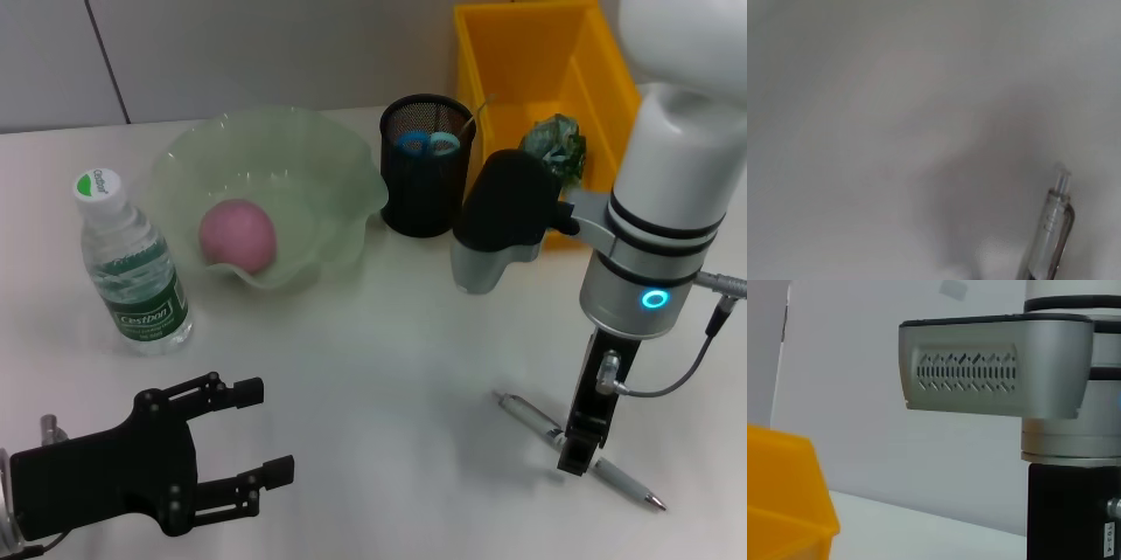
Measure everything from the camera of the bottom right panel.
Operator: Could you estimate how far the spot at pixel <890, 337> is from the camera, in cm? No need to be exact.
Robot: Approximately 86cm.
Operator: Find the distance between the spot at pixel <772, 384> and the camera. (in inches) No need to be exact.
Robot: Approximately 35in.
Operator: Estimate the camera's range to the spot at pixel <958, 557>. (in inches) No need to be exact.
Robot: Approximately 28in.
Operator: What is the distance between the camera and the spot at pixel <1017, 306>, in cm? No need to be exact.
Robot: Approximately 83cm.
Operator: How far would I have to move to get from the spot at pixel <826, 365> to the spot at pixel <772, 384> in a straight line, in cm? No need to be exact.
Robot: Approximately 7cm.
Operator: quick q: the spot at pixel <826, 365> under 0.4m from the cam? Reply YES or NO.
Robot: NO.
